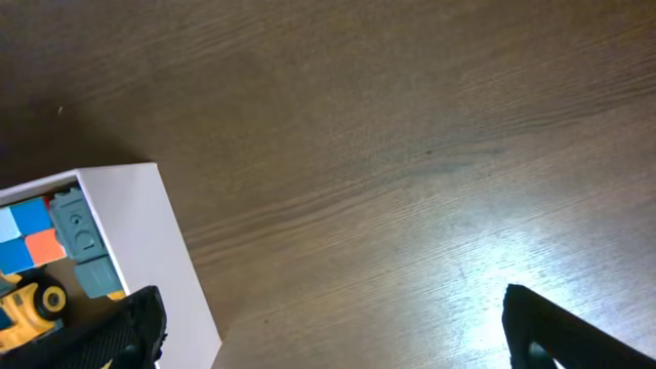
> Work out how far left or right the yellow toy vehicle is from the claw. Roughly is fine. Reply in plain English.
The horizontal offset in the image from the tool tip to the yellow toy vehicle is 24 centimetres to the left.
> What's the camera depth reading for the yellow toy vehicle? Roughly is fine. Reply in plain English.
The distance from the camera to the yellow toy vehicle comes out to 27 centimetres.
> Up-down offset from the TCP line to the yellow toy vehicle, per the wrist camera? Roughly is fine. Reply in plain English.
On the wrist cam picture, the yellow toy vehicle is away from where the fingers aim, vertically, by 13 centimetres down.
